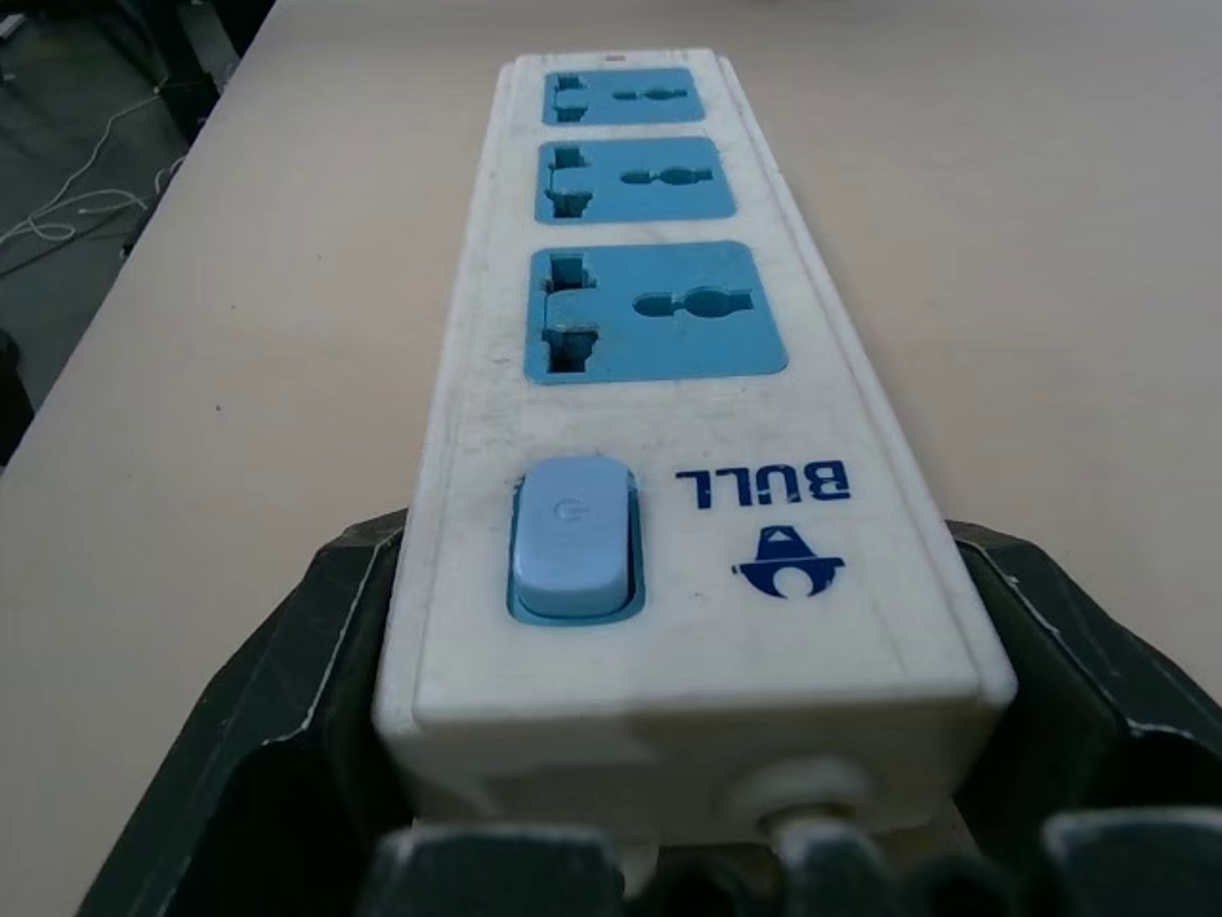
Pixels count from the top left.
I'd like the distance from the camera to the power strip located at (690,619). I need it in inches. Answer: 2.6 inches
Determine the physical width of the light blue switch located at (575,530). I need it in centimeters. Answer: 1.1 centimeters
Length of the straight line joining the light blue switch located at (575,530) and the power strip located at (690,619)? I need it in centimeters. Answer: 1.3 centimeters
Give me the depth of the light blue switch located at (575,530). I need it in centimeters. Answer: 6.9 centimeters
